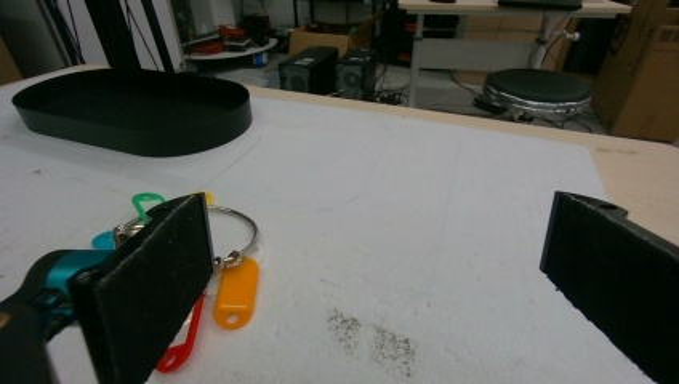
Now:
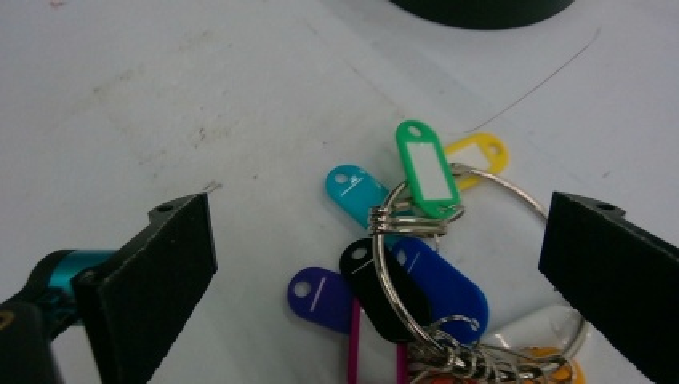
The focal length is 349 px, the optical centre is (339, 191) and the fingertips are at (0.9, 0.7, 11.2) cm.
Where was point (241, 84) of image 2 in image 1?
[20, 220]
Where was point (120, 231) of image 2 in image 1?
out of view
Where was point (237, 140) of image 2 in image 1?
[18, 248]
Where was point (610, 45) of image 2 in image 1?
[266, 142]
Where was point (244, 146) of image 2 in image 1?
[24, 249]
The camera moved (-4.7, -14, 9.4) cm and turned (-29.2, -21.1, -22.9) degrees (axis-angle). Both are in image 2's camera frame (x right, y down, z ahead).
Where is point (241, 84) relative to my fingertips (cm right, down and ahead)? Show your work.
In image 1: (20, 220)
Lens distortion: small
Corrected for the turn = (20, 220) rotated by (29.2, 21.1, 22.9) degrees = (217, -50)
Shift in y = -50 - 84 = -134 px
Pixels from centre = -50 - 191 = -241 px
Depth = (focal length * move down - pixels from centre * move ahead) / shift = (349 * (-14) - (-241) * 9.4) / (-134) = (-4886 - (-2265.4)) / (-134) = -2620.6 / (-134) = 19.6 cm
Right of the camera = (x - centre x) * depth / focal length = (241 - 339) * 19.6 / 349 = -5.5 cm
Down from the camera = (y - centre y) * depth / focal length = (84 - 191) * 19.6 / 349 = -6.0 cm
From the fingertips = (right, down, depth) - fingertips = (-5.5, -6.0, 19.6) - (0.9, 0.7, 11.2) = (-6.4, -6.7, 8.4) cm
If I closed now, would that point be between the fingertips? no
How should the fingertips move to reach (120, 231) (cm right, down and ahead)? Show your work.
In image 1: out of view, so can't triangulate
Depth by eye ≈ 15.9 cm
Right of the camera = (x - centre x) * depth / focal length = (120 - 339) * 15.9 / 349 = -10.0 cm
Down from the camera = (y - centre y) * depth / focal length = (231 - 191) * 15.9 / 349 = 1.8 cm
From the fingertips = (right, down, depth) - fingertips = (-10.0, 1.8, 15.9) - (0.9, 0.7, 11.2) = (-10.9, 1.1, 4.7) cm
If I closed now, would that point be between the fingertips? no
